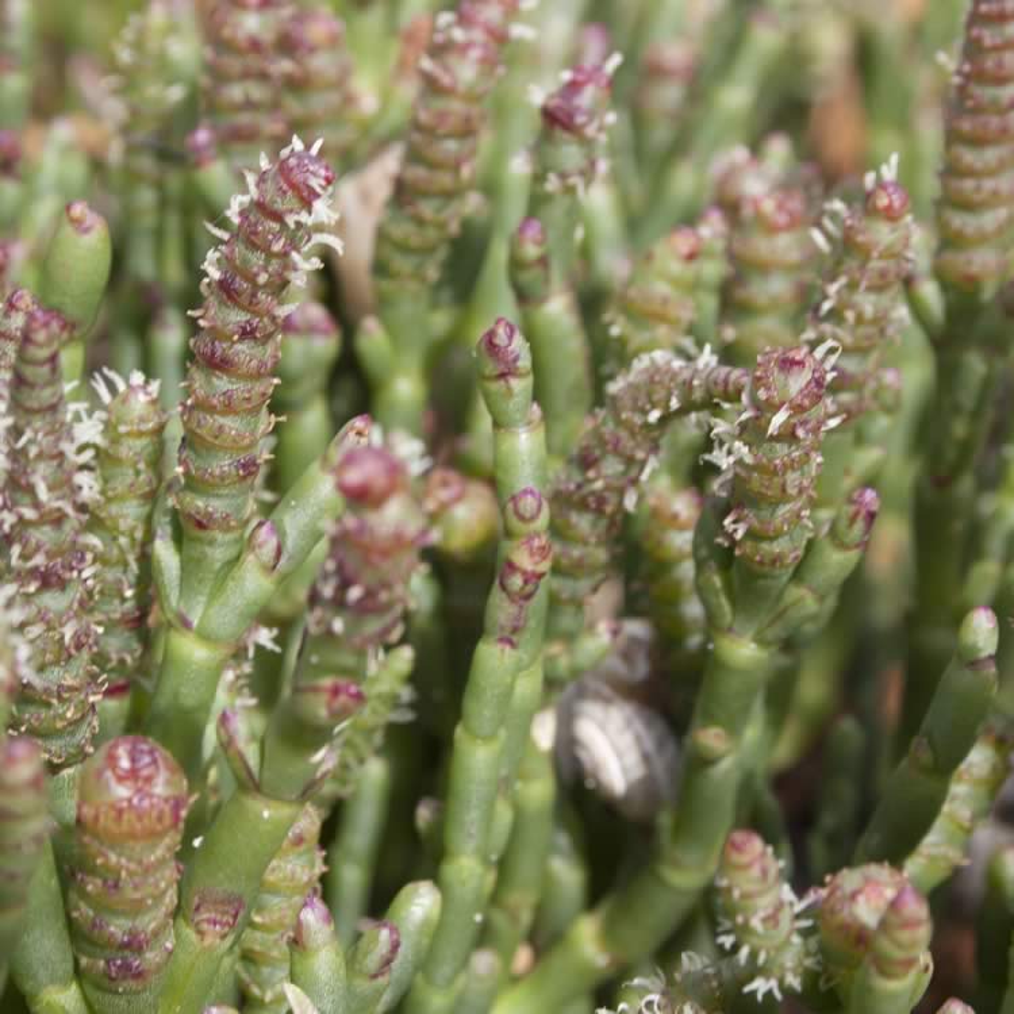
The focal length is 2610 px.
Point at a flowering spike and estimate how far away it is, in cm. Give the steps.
Position in the image: (49, 546)
Edge pixels: (37, 307), (61, 765)
Size in the image = sqrt((61 - 37)**2 + (765 - 307)**2) = 459 px
Real size ~ 2.3 cm
Distance from the camera = focal length * real size / size in the image = 2610 * 2.3 / 459 = 13.1 cm
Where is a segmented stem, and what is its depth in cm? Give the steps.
Position in the image: (241, 358)
Edge pixels: (184, 610), (294, 143)
Size in the image = sqrt((294 - 184)**2 + (610 - 143)**2) = 480 px
Real size ~ 2.5 cm
Distance from the camera = focal length * real size / size in the image = 2610 * 2.5 / 480 = 13.6 cm
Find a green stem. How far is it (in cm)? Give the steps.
Position in the image: (937, 746)
Edge pixels: (880, 860), (994, 614)
Size in the image = sqrt((994 - 880)**2 + (860 - 614)**2) = 271 px
Real size ~ 1.6 cm
Distance from the camera = focal length * real size / size in the image = 2610 * 1.6 / 271 = 15.4 cm
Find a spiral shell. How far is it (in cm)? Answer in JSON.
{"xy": [617, 748], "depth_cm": 16.9}
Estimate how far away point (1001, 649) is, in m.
0.150
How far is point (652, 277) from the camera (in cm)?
17.0
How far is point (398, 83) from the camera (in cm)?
21.2
